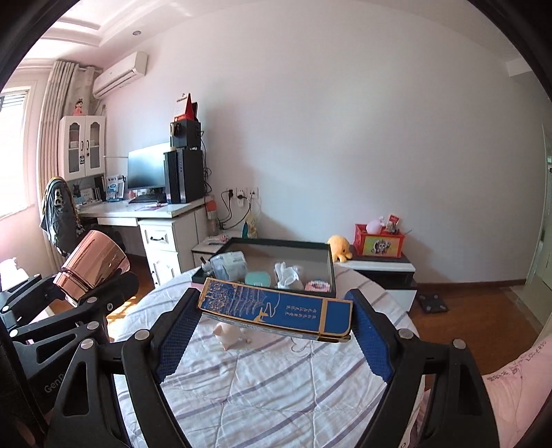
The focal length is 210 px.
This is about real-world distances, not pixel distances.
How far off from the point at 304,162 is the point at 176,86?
4.408 ft

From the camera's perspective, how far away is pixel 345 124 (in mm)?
1284

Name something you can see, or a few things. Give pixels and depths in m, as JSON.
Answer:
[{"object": "round bed", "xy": [276, 389], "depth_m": 0.227}, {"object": "box", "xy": [276, 310], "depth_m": 0.098}, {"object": "smooth pale pig", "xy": [229, 336], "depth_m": 0.293}, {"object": "tray", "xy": [331, 275], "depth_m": 0.441}]

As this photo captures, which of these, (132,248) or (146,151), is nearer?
(146,151)

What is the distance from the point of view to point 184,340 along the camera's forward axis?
0.09 meters

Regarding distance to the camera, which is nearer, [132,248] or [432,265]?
[432,265]

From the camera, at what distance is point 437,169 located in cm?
121.0

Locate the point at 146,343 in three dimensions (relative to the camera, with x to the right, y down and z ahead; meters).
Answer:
(-0.049, 0.041, 0.064)

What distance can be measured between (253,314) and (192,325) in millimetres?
32

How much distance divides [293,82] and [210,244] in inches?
52.25

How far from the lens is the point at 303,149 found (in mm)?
1400

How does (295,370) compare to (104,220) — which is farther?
(104,220)

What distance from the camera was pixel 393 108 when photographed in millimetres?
1159

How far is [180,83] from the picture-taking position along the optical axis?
1383mm

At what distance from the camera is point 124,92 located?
148.6cm

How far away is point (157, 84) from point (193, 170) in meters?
1.11

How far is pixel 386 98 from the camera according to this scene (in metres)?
1.15

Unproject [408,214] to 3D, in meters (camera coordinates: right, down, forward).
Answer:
(1.045, -0.163, 1.375)
